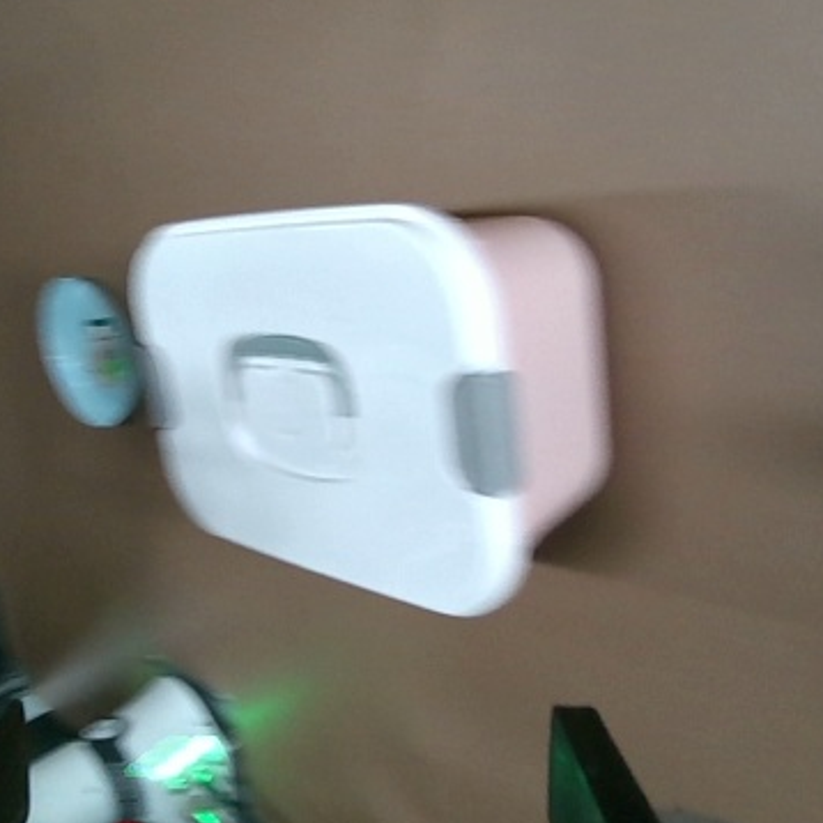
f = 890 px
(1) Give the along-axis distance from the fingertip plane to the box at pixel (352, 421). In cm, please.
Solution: 35.6 cm
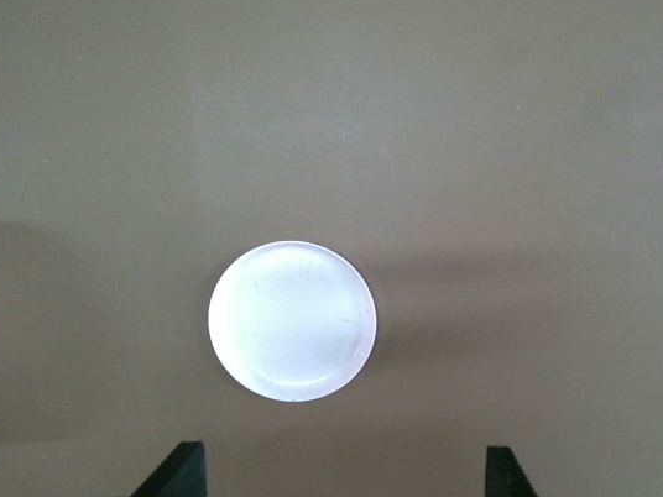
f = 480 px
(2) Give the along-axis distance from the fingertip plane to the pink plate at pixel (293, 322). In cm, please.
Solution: 38.3 cm
